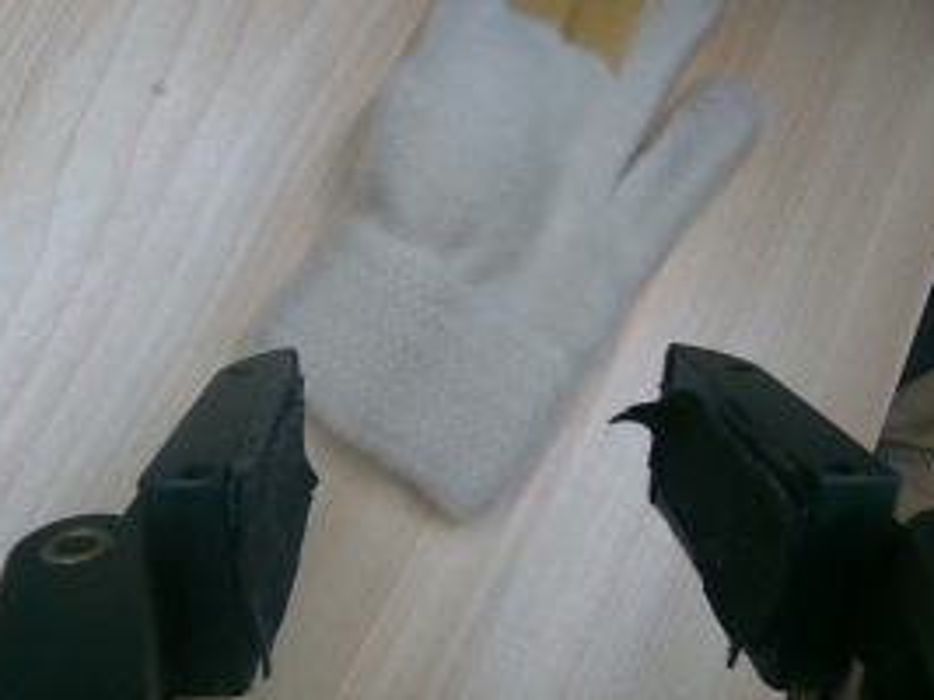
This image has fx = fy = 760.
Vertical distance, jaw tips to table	9.0cm
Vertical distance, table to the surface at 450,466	1.5cm
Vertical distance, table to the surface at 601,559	0.0cm
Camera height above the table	19.8cm
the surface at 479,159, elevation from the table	3.0cm
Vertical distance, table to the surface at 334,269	2.1cm
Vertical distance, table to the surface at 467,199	2.7cm
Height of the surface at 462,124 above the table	3.2cm
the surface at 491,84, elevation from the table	2.8cm
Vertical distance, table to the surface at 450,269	2.2cm
